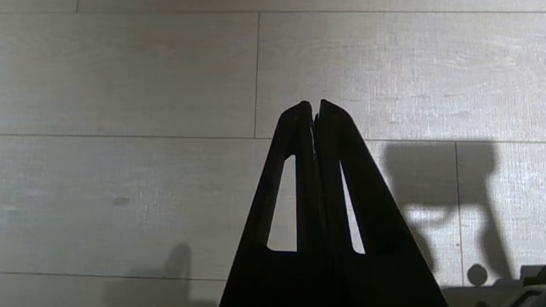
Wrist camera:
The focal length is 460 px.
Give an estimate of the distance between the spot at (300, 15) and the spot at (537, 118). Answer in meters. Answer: 0.369 m
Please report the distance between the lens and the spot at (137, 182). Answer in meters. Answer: 0.650 m
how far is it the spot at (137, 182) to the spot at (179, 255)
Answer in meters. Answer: 0.119 m
